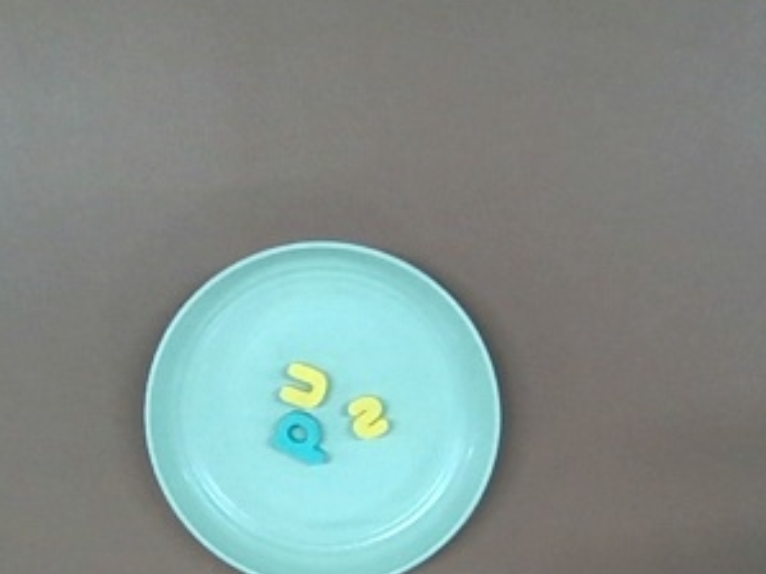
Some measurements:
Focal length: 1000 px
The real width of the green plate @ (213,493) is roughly 200 millimetres.
